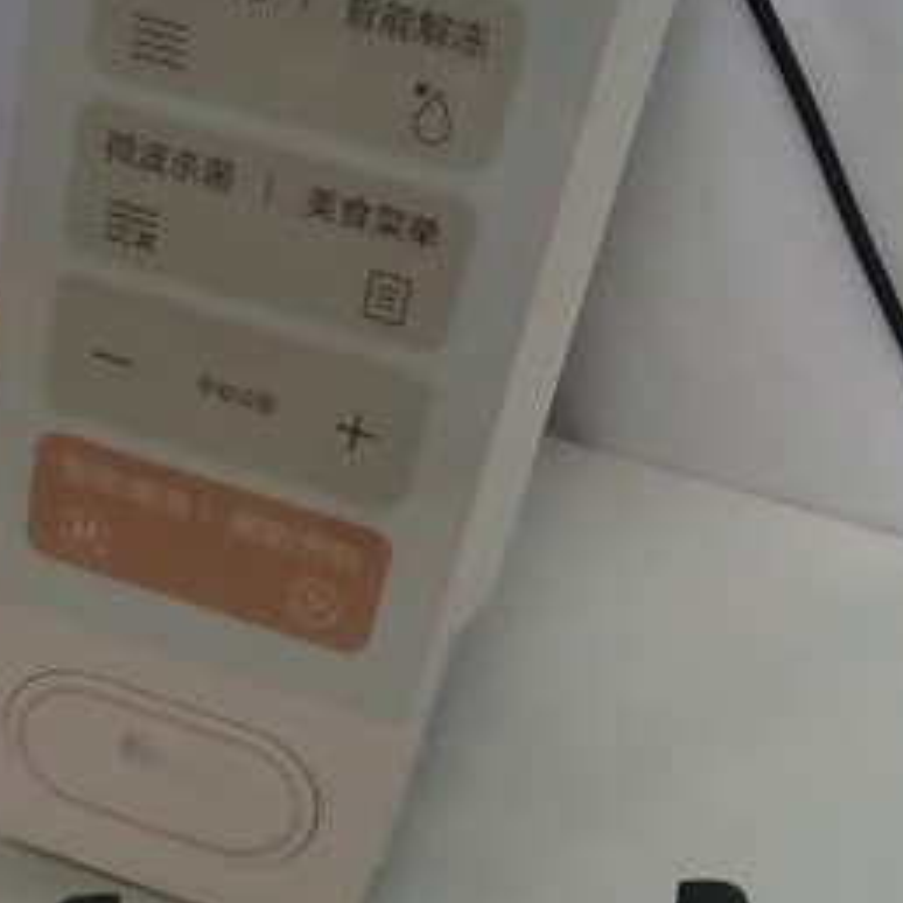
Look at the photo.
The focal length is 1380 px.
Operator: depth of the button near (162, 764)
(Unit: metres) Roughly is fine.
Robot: 0.24 metres
